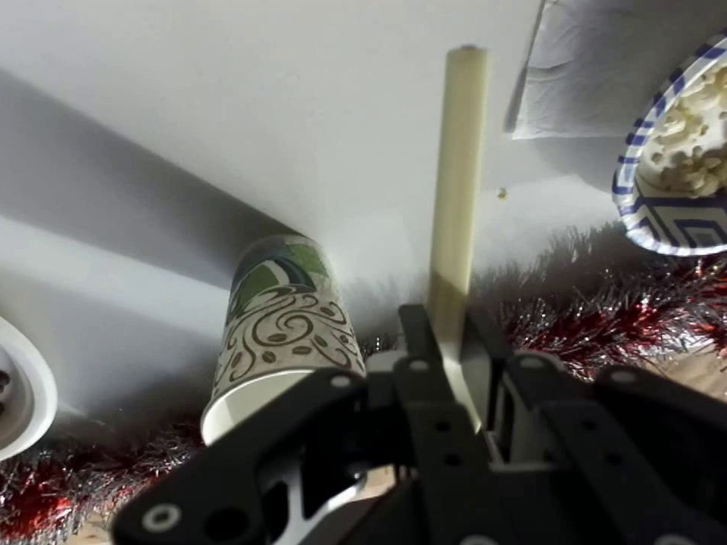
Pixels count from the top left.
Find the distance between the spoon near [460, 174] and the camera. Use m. Maybe 0.149 m.
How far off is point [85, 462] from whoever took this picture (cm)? Point [85, 462] sits about 43.1 cm away.
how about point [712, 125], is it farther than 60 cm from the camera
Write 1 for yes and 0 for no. 0
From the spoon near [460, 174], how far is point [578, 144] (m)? Estimated: 0.196 m.
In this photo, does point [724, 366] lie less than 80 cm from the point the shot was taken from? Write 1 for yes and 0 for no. 1
